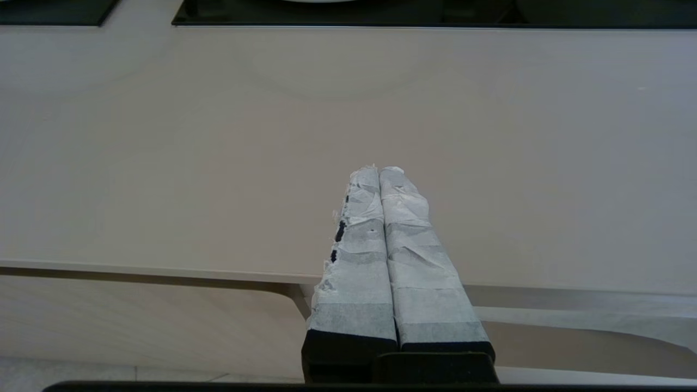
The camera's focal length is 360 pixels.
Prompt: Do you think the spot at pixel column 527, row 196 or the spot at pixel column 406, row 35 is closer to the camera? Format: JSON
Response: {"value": "spot at pixel column 527, row 196"}

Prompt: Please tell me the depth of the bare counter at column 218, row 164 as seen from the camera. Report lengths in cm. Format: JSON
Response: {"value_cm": 30.0}

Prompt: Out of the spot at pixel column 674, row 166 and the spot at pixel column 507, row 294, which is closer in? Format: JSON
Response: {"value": "spot at pixel column 507, row 294"}

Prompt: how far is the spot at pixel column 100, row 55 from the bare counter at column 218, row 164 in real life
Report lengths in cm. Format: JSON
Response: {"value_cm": 22.2}

